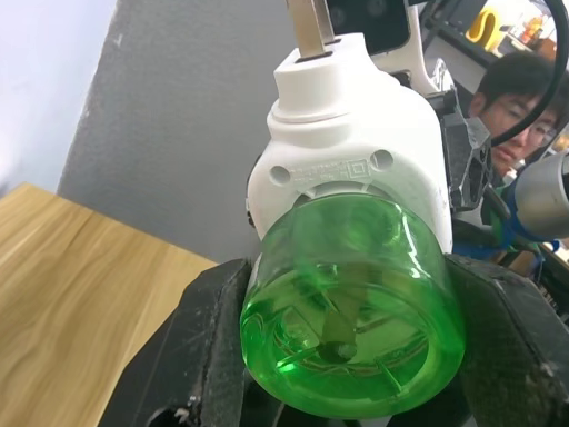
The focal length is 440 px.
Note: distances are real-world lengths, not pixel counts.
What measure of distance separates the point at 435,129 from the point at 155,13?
68.1cm

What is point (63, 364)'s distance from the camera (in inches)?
14.99

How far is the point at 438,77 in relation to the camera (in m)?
0.198

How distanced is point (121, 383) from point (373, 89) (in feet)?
0.274

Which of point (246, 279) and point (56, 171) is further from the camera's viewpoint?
point (56, 171)

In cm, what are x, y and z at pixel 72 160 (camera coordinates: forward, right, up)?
(79.0, -36.4, 9.0)

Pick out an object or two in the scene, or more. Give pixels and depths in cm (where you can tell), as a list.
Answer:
- heater (345,135): 10.4 cm
- person (522,90)
- bottle (350,313): 8.3 cm

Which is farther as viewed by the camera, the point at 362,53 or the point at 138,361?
the point at 362,53

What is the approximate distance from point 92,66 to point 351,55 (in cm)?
69.2

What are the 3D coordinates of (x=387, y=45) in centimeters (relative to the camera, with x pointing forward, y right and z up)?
(18.3, 4.2, 6.9)

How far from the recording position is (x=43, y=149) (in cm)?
64.7

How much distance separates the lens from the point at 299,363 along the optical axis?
0.091 metres

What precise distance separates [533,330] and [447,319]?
1.8 cm

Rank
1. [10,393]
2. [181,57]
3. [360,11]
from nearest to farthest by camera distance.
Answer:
[360,11]
[10,393]
[181,57]

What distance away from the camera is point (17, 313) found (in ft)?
1.334

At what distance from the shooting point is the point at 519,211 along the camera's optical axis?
0.338m

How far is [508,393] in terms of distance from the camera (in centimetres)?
6.6

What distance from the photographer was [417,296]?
0.077m
